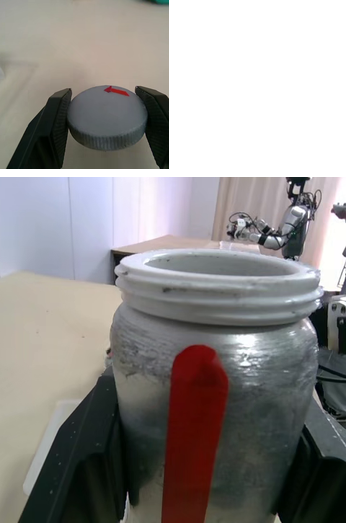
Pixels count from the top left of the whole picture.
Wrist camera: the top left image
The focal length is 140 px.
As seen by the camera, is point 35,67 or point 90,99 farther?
point 35,67

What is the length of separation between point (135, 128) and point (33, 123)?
0.157ft

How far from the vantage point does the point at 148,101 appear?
0.075 metres

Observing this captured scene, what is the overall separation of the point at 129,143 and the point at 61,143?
33 millimetres

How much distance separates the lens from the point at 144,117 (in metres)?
0.072

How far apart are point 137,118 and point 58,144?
4.1 centimetres

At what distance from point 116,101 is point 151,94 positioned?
0.79 inches

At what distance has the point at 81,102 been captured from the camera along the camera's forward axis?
8.5cm

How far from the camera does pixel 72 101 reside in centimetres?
9.0

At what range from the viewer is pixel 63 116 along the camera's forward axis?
74 millimetres

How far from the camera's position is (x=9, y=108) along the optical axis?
148mm

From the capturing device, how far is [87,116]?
0.074 meters

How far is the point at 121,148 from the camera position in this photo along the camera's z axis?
6.5 cm

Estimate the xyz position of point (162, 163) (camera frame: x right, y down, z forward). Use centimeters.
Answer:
(3.6, 3.7, 6.2)

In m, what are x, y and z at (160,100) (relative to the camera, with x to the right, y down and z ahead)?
(0.038, 0.008, 0.067)

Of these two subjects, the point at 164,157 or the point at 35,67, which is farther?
the point at 35,67

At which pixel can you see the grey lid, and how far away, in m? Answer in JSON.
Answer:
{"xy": [108, 116], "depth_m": 0.073}

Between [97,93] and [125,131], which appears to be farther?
[97,93]
